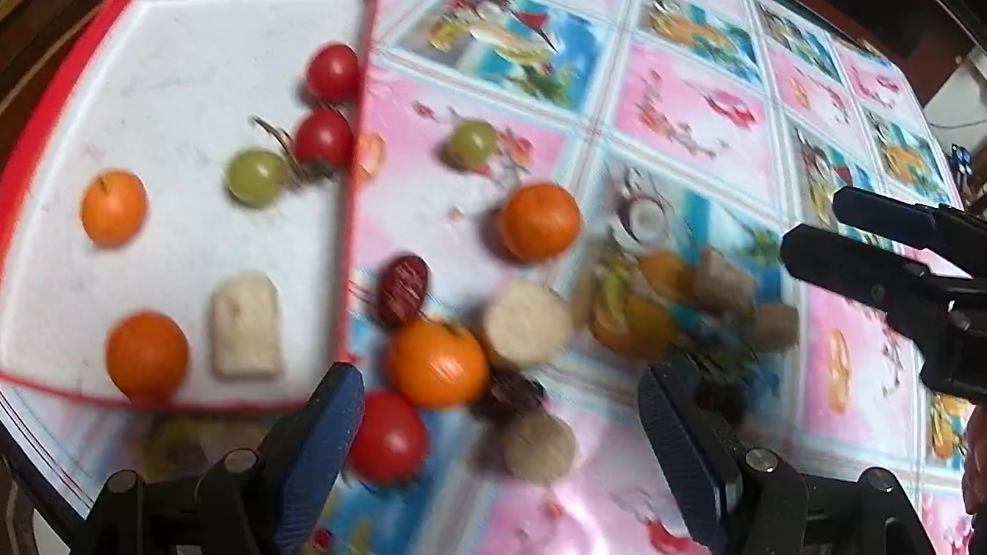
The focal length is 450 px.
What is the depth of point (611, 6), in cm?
34.6
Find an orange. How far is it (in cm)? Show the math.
Pixel: (540, 220)
Endpoints: (499, 236), (578, 207)
Size in pixels = √((578 − 499)² + (236 − 207)²) = 84 px
Actual size ≈ 3.5 cm
Depth = focal length × actual size ÷ size in pixels = 450 × 3.5 ÷ 84 = 18.8 cm
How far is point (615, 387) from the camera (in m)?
0.180
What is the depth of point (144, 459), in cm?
11.9
